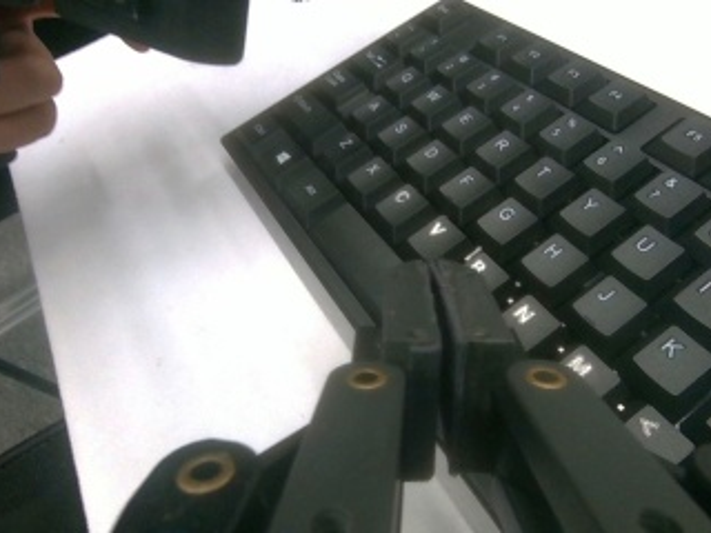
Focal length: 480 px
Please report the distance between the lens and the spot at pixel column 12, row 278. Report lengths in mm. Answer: 1206 millimeters
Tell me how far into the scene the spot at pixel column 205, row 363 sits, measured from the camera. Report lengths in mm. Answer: 166 millimeters
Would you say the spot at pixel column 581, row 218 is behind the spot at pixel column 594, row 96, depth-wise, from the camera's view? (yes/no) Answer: no
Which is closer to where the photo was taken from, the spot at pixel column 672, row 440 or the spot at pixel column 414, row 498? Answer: the spot at pixel column 672, row 440
